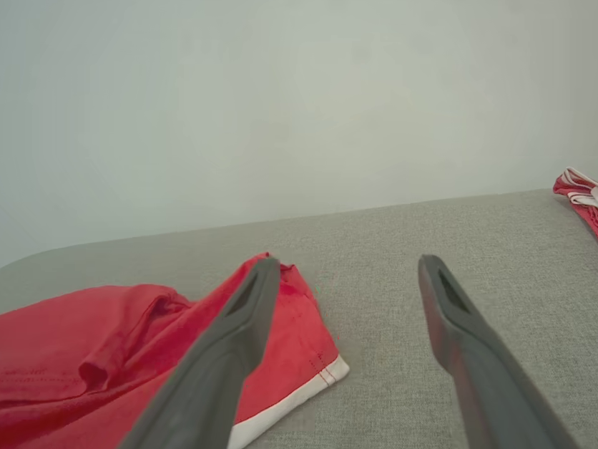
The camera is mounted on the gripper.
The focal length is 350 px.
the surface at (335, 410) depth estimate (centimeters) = 19
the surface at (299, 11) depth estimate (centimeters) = 52
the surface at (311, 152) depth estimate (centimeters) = 60
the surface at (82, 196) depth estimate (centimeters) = 77
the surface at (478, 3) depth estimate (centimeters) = 45
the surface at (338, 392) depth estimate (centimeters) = 20
